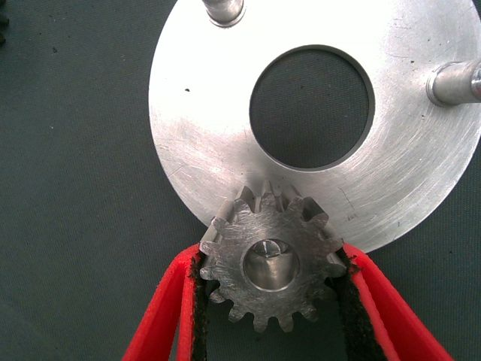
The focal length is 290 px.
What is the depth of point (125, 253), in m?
0.14
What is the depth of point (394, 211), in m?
0.12
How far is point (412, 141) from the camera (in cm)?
11.5
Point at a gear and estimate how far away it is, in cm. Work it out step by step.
Pixel: (269, 263)
Edge pixels: (222, 206), (312, 303)
Size in pixels = √((312 − 222)² + (303 − 206)²) = 132 px
True size ≈ 3.8 cm
Distance = focal length × true size ÷ size in pixels = 290 × 3.8 ÷ 132 = 8.3 cm
